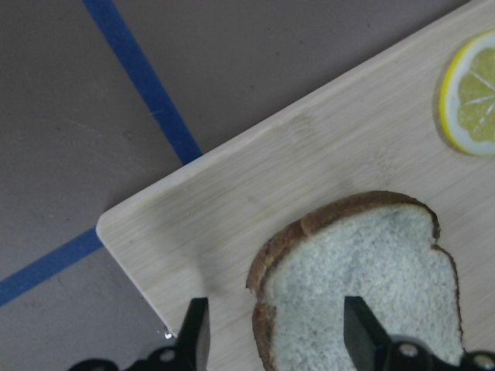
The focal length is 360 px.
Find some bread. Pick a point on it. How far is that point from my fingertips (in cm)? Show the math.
Where the fingertips would meet: pixel (275, 314), depth ≈ 16.0 cm
Bread: pixel (366, 245), depth ≈ 16.2 cm
Forward = object depth - fingertip depth = 16.2 - 16.0 = 0.2 cm
Right of the fingertips ≈ 4.1 cm
Down from the fingertips ≈ -3.1 cm
Straight-line distance = sqrt(forward^2 + right^2 + down^2) = sqrt(0.2^2 + 4.1^2 + (-3.1)^2) = 5.1 cm
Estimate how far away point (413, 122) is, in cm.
16.6
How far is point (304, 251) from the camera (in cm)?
15.6
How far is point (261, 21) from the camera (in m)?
0.152
